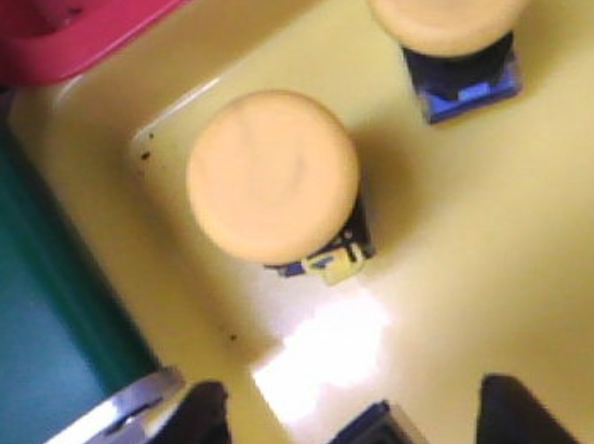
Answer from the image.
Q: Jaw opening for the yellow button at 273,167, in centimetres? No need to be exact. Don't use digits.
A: four centimetres
